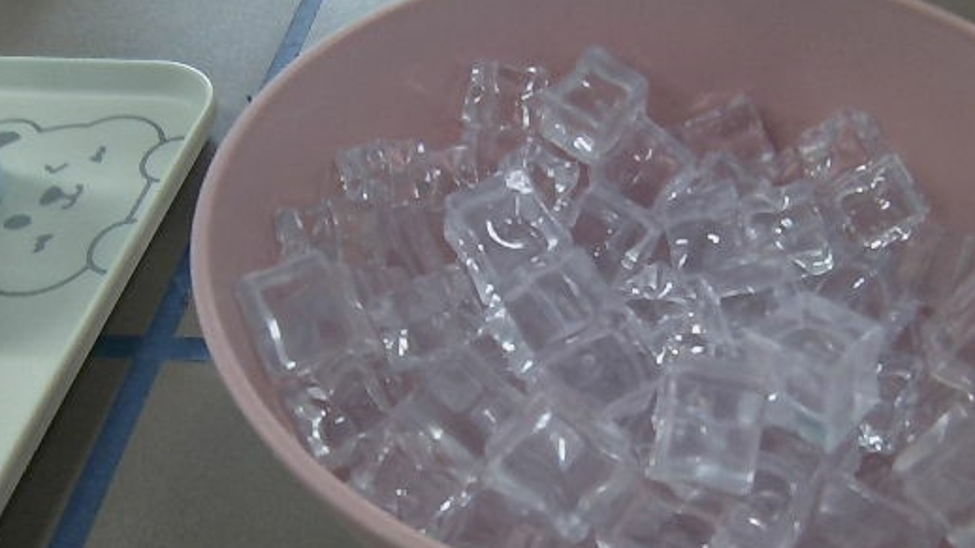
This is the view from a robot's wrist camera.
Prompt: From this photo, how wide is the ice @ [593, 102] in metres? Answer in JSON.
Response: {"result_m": 0.031}

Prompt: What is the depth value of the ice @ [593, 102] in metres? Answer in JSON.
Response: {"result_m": 0.251}

